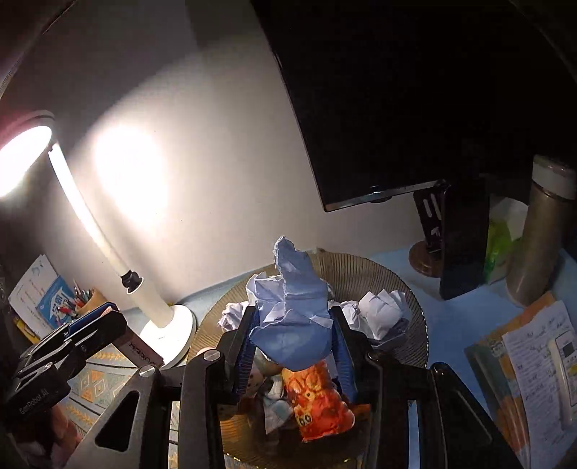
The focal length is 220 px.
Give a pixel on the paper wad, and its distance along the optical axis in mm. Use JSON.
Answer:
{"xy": [292, 310], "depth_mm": 101}

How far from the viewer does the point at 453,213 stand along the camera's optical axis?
200mm

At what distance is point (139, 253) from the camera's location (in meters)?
0.372

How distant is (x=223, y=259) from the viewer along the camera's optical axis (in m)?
0.384

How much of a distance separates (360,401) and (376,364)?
15 mm

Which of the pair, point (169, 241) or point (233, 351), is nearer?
point (233, 351)

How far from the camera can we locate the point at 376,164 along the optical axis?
18.6cm

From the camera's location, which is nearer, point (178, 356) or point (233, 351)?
point (233, 351)

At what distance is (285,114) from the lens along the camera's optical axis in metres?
0.252

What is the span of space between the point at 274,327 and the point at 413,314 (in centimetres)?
15.8

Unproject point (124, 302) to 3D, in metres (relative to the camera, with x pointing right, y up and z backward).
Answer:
(-0.440, -0.123, -0.458)

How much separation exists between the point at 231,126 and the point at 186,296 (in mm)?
348

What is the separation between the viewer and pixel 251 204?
12.88 inches

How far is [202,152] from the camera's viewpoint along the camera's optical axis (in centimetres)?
27.7

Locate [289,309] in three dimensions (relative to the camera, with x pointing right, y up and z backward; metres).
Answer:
(-0.001, -0.026, -0.107)

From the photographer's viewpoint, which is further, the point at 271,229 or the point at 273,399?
the point at 271,229

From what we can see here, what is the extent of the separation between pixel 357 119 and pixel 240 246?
0.891ft

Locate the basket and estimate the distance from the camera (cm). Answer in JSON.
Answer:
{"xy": [393, 278], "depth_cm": 23.2}

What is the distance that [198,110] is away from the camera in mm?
241
